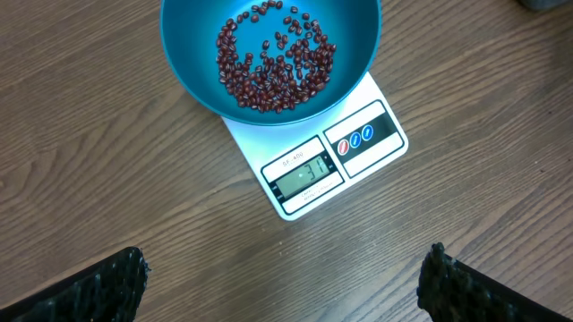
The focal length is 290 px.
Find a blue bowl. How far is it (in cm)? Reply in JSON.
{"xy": [193, 19], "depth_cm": 25.0}
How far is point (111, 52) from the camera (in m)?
0.323
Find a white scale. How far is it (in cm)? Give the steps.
Pixel: (313, 156)
Opposite edges: (254, 172), (383, 97)
Apparent span = sqrt((383 - 254)^2 + (172 - 97)^2) = 149 px
Real span: about 15.1 cm
Depth = focal length * real span / apparent span = 290 * 15.1 / 149 = 29.4 cm
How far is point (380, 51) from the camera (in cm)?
32.1
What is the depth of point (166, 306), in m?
0.298
